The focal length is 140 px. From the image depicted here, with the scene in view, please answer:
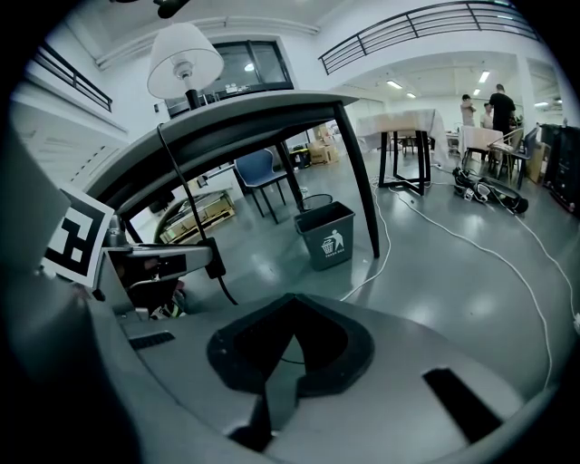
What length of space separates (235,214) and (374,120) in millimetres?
2200

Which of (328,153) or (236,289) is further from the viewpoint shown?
(328,153)

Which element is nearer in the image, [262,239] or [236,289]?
[236,289]

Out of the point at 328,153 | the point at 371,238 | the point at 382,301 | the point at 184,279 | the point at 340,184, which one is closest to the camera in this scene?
the point at 382,301

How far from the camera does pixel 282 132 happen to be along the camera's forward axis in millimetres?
620

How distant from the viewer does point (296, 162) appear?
3984mm

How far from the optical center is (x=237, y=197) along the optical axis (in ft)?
9.863

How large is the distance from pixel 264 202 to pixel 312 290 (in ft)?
5.787

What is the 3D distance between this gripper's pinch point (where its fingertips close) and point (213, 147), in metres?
0.316

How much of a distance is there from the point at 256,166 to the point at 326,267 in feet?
4.335

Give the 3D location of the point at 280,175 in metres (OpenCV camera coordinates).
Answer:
(-0.126, -0.511, 1.298)

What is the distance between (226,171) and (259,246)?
7.365 ft

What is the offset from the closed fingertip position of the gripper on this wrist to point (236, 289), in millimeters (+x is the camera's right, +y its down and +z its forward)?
(-355, 349, 694)

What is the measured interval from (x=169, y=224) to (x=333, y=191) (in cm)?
256.7

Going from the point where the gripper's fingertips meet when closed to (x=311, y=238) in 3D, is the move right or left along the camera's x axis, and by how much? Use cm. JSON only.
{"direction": "right", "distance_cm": 8.5}

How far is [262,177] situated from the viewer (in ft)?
4.994

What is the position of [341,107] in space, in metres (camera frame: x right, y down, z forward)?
(0.153, -0.383, 0.341)

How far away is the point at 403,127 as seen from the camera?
742mm

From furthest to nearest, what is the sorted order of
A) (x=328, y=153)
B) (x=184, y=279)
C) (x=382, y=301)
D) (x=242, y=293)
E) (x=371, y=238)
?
(x=328, y=153)
(x=184, y=279)
(x=242, y=293)
(x=371, y=238)
(x=382, y=301)

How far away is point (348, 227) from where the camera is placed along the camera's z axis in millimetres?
599

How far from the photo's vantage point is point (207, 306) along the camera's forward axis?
0.732 meters

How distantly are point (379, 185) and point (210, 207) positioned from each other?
93.15 inches

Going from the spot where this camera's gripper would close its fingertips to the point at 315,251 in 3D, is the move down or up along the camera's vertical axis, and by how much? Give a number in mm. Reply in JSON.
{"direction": "down", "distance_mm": 62}

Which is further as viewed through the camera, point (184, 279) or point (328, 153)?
point (328, 153)

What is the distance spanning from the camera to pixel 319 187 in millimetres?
2008

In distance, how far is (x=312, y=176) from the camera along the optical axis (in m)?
2.748

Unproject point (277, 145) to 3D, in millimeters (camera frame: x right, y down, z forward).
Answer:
(-97, -511, 780)
